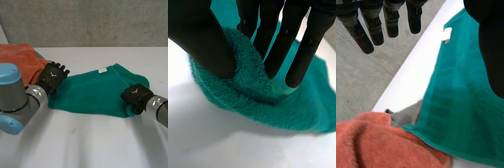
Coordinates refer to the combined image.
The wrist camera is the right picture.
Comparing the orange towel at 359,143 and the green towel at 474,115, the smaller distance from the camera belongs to the orange towel.
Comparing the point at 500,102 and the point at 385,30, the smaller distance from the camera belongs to the point at 500,102.
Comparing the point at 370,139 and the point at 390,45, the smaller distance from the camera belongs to the point at 370,139.
